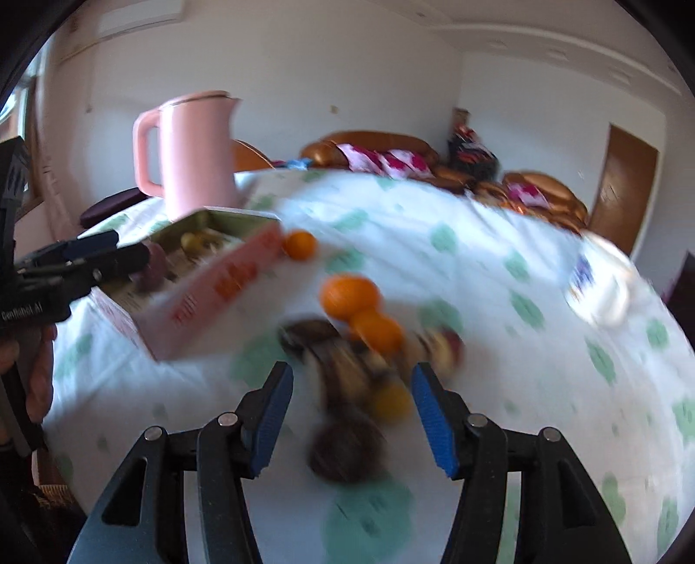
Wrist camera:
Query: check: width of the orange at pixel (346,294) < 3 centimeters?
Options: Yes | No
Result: No
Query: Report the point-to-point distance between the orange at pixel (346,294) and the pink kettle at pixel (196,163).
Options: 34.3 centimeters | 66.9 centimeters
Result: 34.3 centimeters
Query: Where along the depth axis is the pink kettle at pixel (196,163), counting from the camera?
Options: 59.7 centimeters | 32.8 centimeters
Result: 32.8 centimeters
